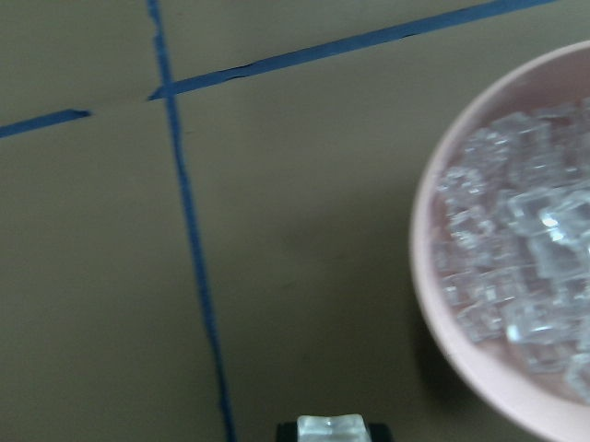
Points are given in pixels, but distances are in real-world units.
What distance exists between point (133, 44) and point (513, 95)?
292mm

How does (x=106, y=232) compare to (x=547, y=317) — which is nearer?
(x=547, y=317)

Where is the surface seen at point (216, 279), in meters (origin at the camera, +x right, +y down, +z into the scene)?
(-0.064, 0.048, 0.342)

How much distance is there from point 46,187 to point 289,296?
23.5 cm

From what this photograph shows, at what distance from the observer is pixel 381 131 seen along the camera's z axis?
31.3cm

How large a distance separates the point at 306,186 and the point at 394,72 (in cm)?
10.5

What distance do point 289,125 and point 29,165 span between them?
0.237 meters

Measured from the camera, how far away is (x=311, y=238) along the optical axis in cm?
32.5

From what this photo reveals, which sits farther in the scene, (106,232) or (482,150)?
(106,232)

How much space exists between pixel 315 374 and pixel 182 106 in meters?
0.237

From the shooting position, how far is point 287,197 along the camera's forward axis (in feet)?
1.079

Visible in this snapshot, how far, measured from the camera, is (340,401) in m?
0.324

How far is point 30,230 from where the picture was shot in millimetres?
378

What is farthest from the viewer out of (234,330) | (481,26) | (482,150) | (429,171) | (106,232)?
(106,232)

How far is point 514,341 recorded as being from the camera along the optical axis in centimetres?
25.1

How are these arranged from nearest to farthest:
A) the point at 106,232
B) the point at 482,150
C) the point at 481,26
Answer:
the point at 482,150
the point at 481,26
the point at 106,232

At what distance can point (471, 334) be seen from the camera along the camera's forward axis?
0.253 m

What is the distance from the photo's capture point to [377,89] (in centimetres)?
31.3

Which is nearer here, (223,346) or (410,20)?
(410,20)

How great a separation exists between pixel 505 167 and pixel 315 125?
0.137m

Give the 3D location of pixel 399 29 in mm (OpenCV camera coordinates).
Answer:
(75, -138, 309)

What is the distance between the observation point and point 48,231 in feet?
1.227

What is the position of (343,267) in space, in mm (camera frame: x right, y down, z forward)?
(36, 36, 321)
